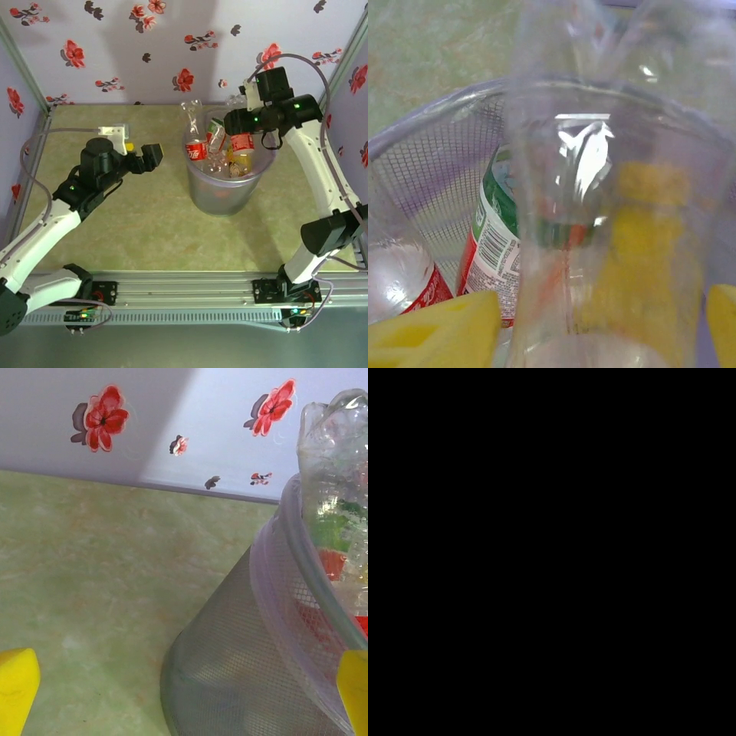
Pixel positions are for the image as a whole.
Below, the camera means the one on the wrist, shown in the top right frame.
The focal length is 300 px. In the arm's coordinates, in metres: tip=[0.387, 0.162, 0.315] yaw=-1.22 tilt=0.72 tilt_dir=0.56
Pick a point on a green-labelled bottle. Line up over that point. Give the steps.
Green-labelled bottle: pixel (497, 222)
Spot straight below the gripper: (647, 275)
Gap right in the picture ≈ -0.052 m
Gap up in the picture ≈ 0.031 m
Picture right, in the arm's axes = (cos(yaw), sin(yaw)) = (cos(-1.22), sin(-1.22)) = (0.344, -0.939)
Picture up, in the arm's axes = (-sin(yaw), cos(yaw)) = (0.939, 0.344)
Move = gap right × picture right + gap up × picture up = -0.052 × (0.344, -0.939) + 0.031 × (0.939, 0.344) = (0.011, 0.059) m
Goal = tip + move = (0.387, 0.162) + (0.011, 0.059) = (0.398, 0.221) m
Length of the move = √(0.011² + 0.059²) = 0.060 m
Already lined up (within 0.02 m)? 0.060 ≥ 0.02, so no
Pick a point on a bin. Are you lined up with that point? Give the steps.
Bin: pixel (428, 170)
Spot straight below the gripper: (647, 275)
Gap right in the picture ≈ -0.112 m
Gap up in the picture ≈ 0.067 m
Picture right, in the arm's axes = (cos(yaw), sin(yaw)) = (cos(-1.22), sin(-1.22)) = (0.344, -0.939)
Picture up, in the arm's axes = (-sin(yaw), cos(yaw)) = (0.939, 0.344)
Move = gap right × picture right + gap up × picture up = -0.112 × (0.344, -0.939) + 0.067 × (0.939, 0.344) = (0.024, 0.128) m
Goal = tip + move = (0.387, 0.162) + (0.024, 0.128) = (0.411, 0.290) m
Length of the move = √(0.024² + 0.128²) = 0.130 m
Lined up (within 0.02 m)? 0.130 ≥ 0.02, so no
